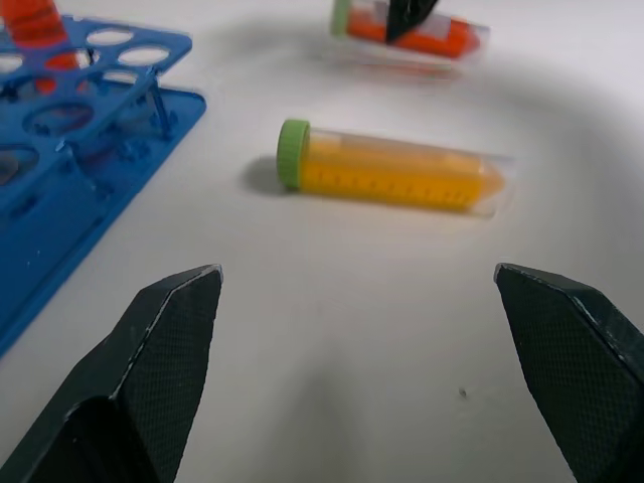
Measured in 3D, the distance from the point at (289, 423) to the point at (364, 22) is 28.1 cm.
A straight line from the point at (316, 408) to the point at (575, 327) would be 8.4 cm long.
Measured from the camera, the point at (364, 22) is 29.4 cm away.
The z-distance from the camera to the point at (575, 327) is 6.9 cm.
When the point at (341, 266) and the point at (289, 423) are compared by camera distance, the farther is the point at (341, 266).
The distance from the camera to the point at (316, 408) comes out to 12.9 cm.
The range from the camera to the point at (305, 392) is 13.2 cm.
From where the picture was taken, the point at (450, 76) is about 29.2 cm away.
